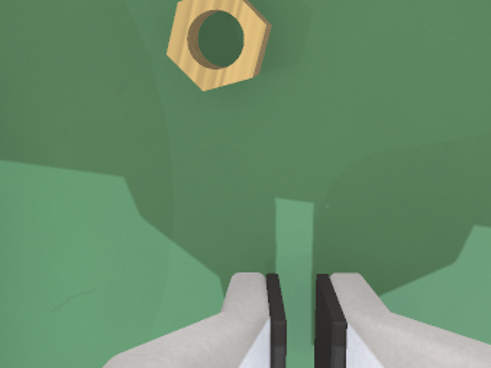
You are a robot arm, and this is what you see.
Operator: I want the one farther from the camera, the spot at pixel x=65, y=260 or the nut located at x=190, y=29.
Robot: Given the spot at pixel x=65, y=260 and the nut located at x=190, y=29, the farther one from the lens is the spot at pixel x=65, y=260.
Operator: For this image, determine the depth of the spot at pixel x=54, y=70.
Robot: The distance from the camera to the spot at pixel x=54, y=70 is 0.129 meters.
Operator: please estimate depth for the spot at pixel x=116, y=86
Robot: The depth of the spot at pixel x=116, y=86 is 0.128 meters.
